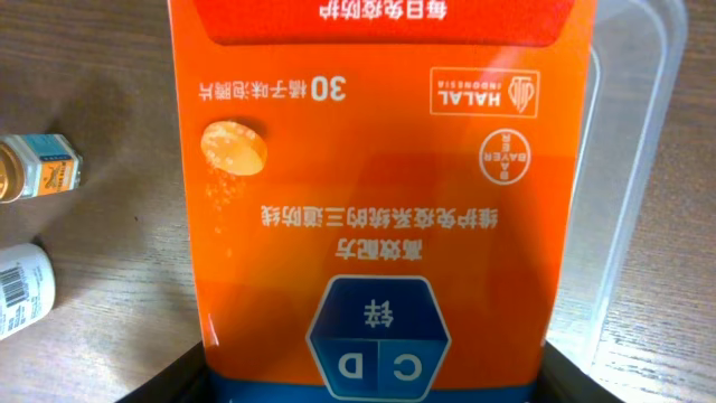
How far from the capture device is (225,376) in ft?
0.214

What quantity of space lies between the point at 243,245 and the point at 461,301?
38 millimetres

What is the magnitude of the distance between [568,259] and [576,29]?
20.1 centimetres

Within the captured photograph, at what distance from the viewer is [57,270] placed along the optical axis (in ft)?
0.930

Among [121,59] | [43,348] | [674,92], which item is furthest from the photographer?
[43,348]

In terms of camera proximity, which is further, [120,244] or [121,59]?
[120,244]

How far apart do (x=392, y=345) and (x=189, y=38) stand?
6.1cm

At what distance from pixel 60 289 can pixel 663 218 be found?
42.5 centimetres

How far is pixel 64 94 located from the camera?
0.832 ft

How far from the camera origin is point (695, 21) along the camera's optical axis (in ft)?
0.616

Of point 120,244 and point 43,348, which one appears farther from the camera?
point 43,348

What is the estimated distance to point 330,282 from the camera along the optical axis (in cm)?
6.2

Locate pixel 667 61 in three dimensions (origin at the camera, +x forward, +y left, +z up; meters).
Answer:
(0.193, -0.168, 0.075)

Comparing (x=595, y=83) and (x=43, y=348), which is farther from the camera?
(x=43, y=348)

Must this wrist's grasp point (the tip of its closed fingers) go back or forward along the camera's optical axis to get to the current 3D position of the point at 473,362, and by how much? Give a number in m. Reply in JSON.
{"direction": "back", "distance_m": 0.032}

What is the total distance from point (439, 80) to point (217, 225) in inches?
1.72

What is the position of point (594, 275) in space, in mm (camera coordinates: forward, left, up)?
(220, -147, -46)

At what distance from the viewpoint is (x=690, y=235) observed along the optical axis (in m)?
0.207

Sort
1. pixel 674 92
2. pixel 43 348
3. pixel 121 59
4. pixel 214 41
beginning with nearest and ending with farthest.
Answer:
pixel 214 41 < pixel 674 92 < pixel 121 59 < pixel 43 348

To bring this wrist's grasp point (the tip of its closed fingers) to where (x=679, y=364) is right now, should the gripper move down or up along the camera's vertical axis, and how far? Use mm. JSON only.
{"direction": "down", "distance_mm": 66}

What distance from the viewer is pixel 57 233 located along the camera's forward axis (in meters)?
0.277

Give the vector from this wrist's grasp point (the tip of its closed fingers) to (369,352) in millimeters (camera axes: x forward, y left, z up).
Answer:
(-32, -3, 9)

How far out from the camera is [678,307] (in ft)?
0.709

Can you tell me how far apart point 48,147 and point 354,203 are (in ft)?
0.903

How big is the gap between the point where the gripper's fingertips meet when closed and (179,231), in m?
0.207

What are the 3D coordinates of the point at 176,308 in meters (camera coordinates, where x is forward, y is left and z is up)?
(0.273, 0.135, -0.082)

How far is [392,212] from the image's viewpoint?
60 mm
